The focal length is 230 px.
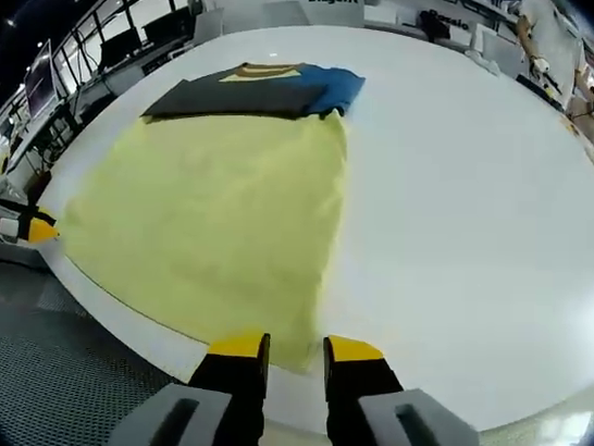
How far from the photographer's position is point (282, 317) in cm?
12.7

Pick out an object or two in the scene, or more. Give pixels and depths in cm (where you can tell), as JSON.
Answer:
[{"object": "grey mesh chair seat", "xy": [28, 372]}, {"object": "striped collar", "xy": [263, 72], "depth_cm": 34.0}]

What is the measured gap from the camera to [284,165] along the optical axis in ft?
0.646

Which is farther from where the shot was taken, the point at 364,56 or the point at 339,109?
the point at 364,56

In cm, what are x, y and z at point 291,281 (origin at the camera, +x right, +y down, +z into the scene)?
(-0.4, 3.6, 14.0)

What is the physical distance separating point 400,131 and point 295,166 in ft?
0.428

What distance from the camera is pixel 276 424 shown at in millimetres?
90

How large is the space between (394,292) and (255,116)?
0.237m

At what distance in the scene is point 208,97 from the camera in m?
0.302

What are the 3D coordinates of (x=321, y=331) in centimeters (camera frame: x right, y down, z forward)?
(1.4, 6.2, 12.1)

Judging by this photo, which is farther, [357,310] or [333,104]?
[333,104]

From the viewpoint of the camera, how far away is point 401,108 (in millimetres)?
252

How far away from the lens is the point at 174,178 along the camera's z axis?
204 mm

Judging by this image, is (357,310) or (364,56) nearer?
(357,310)

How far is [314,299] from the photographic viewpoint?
5.18 inches

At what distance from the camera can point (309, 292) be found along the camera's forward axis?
135 mm

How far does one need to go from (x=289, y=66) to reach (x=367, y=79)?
0.141 m

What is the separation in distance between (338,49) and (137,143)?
48.5 cm
